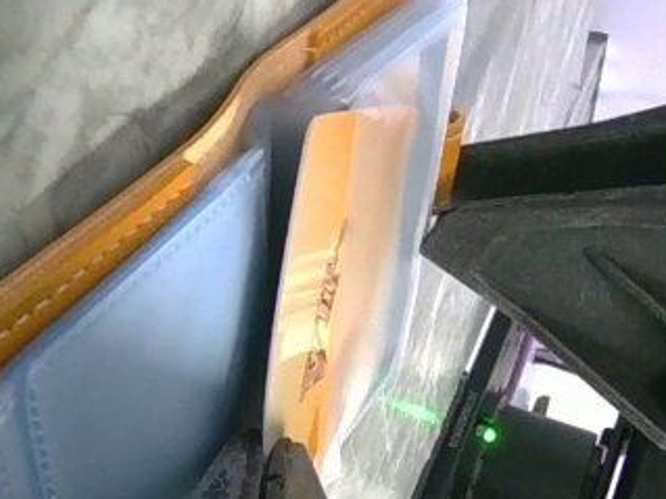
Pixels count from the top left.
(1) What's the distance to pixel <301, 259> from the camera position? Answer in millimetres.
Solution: roughly 141 millimetres
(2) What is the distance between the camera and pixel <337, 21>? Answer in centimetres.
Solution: roughly 15.7 centimetres
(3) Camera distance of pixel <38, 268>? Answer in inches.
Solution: roughly 3.8 inches
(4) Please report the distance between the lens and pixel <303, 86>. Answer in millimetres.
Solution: roughly 145 millimetres
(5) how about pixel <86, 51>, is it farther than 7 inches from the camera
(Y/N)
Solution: N
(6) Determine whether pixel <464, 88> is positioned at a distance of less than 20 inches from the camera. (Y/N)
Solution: Y
